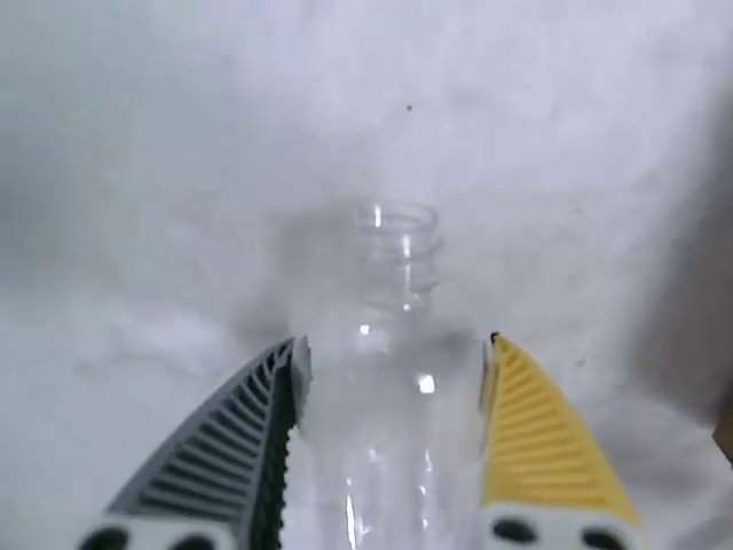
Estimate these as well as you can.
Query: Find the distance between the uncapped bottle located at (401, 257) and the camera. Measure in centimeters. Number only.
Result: 12.1
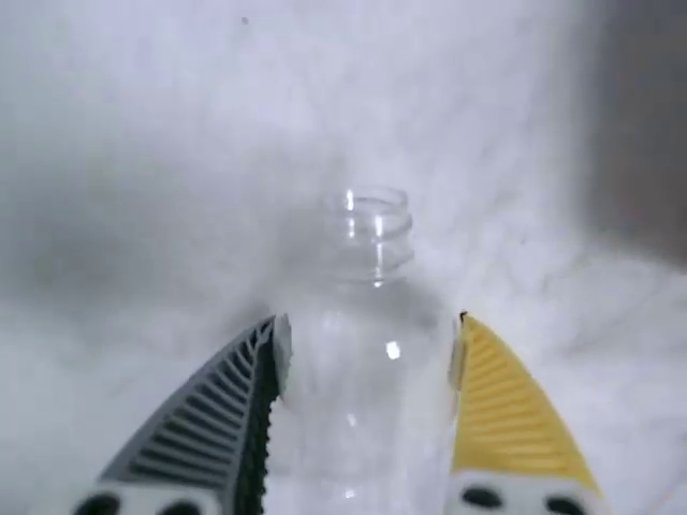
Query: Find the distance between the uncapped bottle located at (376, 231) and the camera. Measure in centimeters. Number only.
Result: 11.6
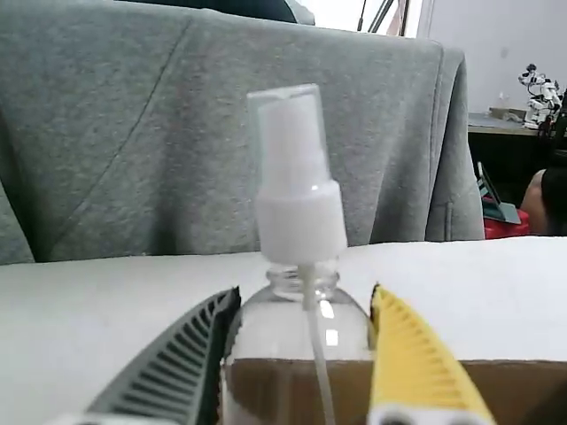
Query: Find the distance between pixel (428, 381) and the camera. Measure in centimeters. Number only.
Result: 8.5
